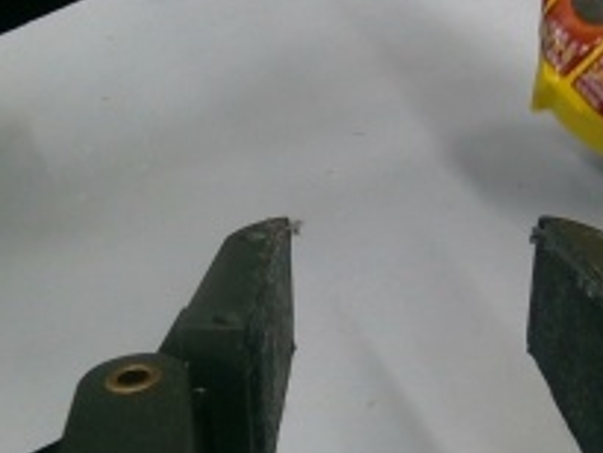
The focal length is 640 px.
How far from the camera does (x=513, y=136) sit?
21.9 centimetres

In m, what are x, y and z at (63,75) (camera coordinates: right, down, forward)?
(-0.109, -0.070, 0.308)

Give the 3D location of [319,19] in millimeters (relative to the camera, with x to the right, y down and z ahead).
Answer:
(9, -94, 291)

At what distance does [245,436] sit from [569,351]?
0.148 ft

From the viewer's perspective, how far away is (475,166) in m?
0.21

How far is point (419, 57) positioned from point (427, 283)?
111 millimetres

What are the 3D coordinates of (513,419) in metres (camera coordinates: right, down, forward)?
(0.054, 0.049, 0.156)

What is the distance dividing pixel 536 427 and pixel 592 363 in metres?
0.09

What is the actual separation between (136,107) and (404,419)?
18.1 centimetres

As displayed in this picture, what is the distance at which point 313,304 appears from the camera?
0.19 m

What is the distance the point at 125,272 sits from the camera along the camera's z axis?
0.22m

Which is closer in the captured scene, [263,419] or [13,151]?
[263,419]

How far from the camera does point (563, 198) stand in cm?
19.7

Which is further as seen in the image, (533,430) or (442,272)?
(442,272)

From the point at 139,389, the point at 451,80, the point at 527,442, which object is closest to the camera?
the point at 139,389

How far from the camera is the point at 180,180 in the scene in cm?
24.3

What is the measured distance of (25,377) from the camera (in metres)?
0.20

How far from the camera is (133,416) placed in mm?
65

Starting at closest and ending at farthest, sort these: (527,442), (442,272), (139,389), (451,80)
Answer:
1. (139,389)
2. (527,442)
3. (442,272)
4. (451,80)

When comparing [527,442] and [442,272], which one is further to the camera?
[442,272]

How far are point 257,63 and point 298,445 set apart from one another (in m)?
0.17

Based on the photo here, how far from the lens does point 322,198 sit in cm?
22.0

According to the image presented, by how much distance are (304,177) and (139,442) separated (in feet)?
0.56
